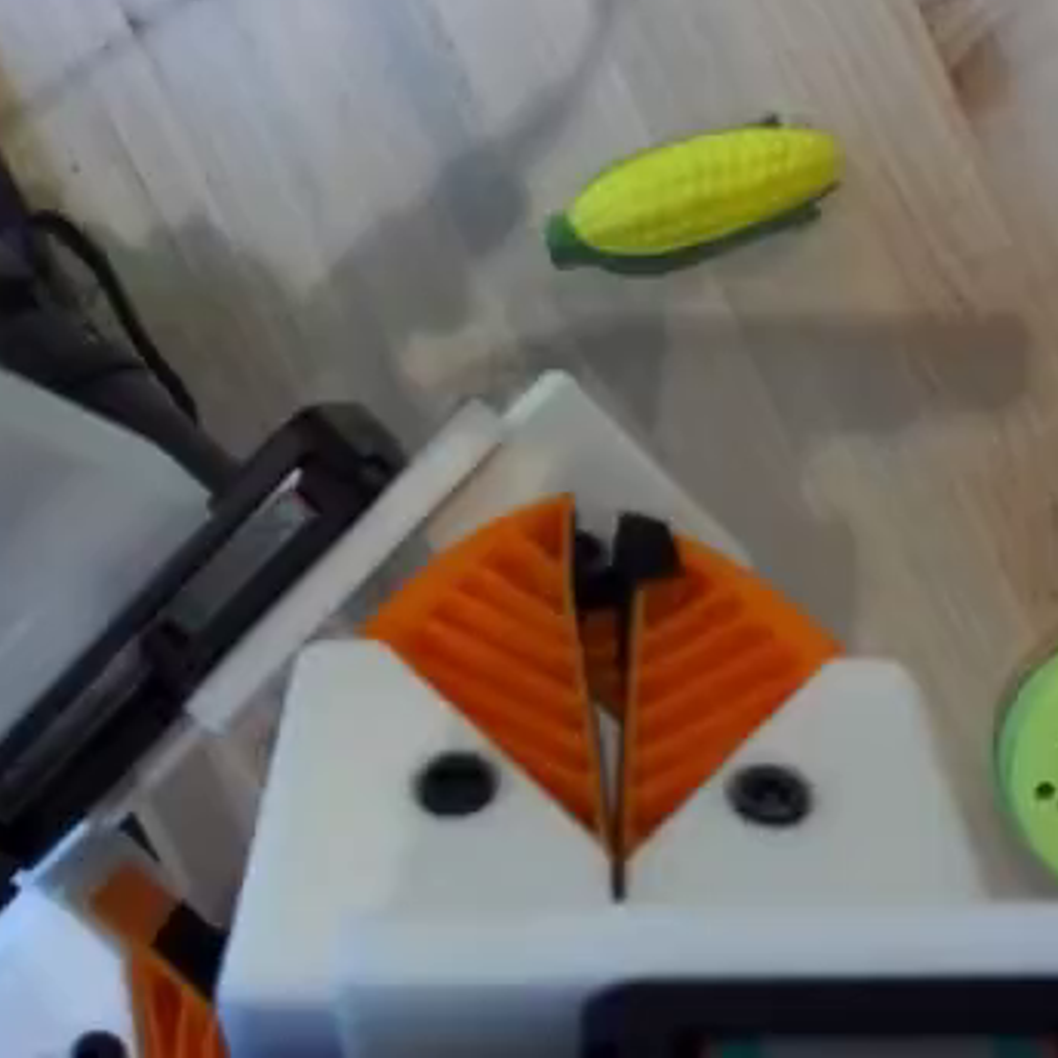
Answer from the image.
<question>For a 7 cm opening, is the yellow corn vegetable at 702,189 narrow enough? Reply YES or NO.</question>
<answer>YES.</answer>
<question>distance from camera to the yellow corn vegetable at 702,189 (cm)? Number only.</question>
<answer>33</answer>
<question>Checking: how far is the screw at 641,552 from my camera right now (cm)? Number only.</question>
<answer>18</answer>
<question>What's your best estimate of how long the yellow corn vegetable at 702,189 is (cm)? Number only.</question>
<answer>9</answer>
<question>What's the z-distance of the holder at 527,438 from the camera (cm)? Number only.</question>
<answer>20</answer>
